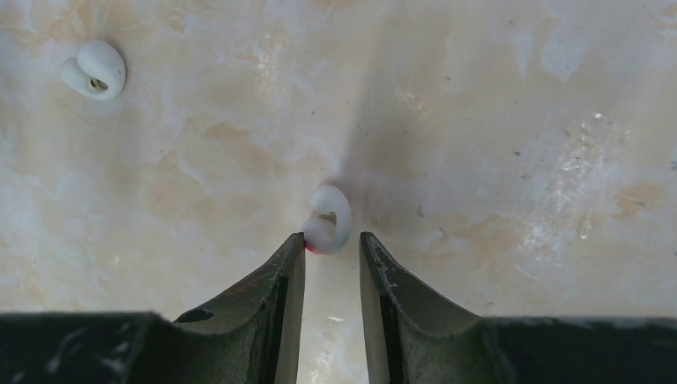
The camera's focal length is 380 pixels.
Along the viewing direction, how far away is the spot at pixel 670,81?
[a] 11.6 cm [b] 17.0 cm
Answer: [a] 11.6 cm
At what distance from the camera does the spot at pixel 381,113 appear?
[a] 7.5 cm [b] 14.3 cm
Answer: [b] 14.3 cm
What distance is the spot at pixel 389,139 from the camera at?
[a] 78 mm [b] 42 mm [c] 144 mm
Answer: [c] 144 mm
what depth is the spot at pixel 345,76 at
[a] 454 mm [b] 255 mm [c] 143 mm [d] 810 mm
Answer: [c] 143 mm
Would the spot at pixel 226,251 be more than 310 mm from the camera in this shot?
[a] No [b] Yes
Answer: [a] No
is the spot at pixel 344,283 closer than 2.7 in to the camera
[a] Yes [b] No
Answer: [b] No
